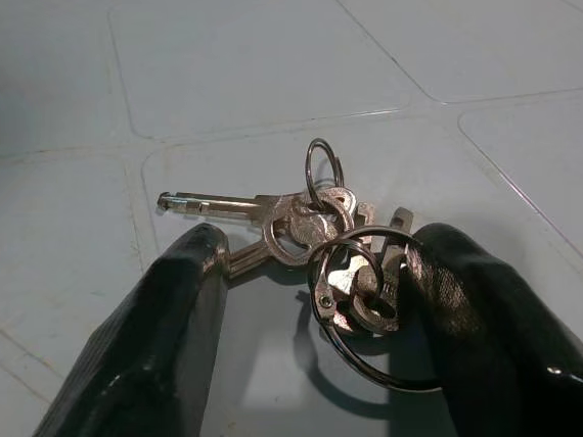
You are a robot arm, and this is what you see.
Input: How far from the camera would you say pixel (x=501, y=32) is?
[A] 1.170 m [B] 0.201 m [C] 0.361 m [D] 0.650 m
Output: [B] 0.201 m
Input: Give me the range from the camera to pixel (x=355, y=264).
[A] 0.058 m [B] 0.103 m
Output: [B] 0.103 m
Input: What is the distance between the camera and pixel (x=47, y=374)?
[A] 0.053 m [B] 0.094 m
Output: [B] 0.094 m
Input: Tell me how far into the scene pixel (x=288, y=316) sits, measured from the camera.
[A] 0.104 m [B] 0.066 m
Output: [A] 0.104 m
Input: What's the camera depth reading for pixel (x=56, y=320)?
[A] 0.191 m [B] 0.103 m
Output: [B] 0.103 m
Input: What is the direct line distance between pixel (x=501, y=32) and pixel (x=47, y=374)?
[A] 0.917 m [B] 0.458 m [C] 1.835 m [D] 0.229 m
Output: [D] 0.229 m
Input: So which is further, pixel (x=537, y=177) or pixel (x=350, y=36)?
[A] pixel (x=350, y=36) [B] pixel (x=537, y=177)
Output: [A] pixel (x=350, y=36)
